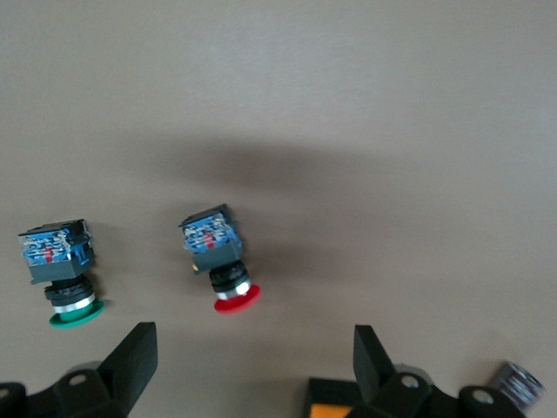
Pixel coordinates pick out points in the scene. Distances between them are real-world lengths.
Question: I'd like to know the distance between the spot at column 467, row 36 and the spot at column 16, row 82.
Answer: Approximately 32 cm.

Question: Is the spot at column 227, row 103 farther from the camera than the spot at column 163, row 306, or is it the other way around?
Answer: That would be the spot at column 163, row 306.

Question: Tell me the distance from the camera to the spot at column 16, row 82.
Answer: Somewhere near 24 cm.

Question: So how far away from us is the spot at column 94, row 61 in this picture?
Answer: Estimated at 23 cm.

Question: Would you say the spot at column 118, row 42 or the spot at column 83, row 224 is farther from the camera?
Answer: Farther: the spot at column 83, row 224

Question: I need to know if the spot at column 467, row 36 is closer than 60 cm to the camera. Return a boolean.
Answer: true

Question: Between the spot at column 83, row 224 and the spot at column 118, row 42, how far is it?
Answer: Around 14 cm.

